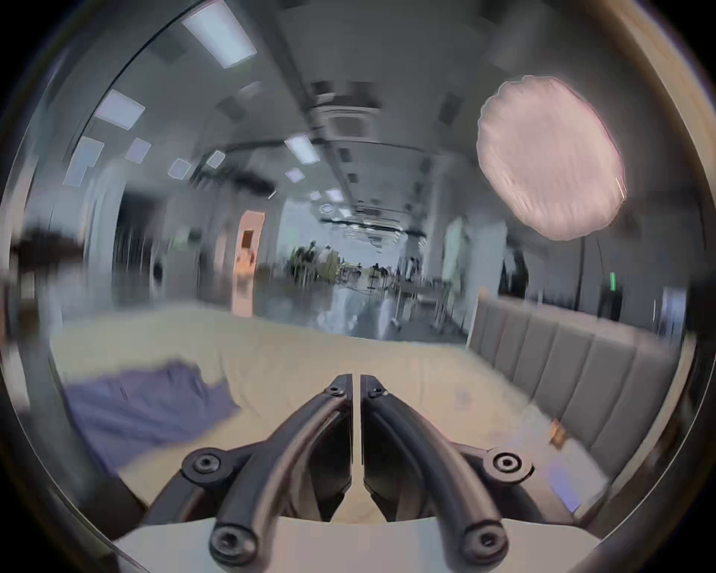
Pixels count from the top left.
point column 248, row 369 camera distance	0.76 m
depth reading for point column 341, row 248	4.80 m
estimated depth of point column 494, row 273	2.59 m
